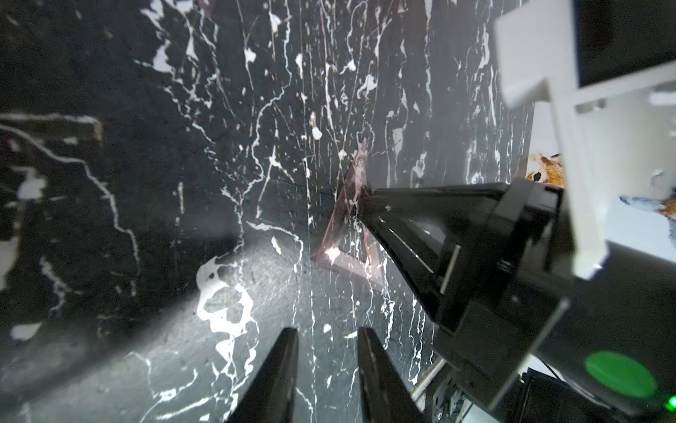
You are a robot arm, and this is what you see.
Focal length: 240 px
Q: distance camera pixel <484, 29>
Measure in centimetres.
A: Roughly 26.0 centimeters.
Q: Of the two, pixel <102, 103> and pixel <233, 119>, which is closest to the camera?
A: Pixel <102, 103>.
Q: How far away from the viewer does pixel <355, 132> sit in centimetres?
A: Roughly 15.6 centimeters.
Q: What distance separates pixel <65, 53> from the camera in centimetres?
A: Roughly 7.4 centimeters.
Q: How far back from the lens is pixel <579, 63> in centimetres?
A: Roughly 7.4 centimeters.
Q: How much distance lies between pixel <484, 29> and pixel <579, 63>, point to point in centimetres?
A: Roughly 25.0 centimeters.
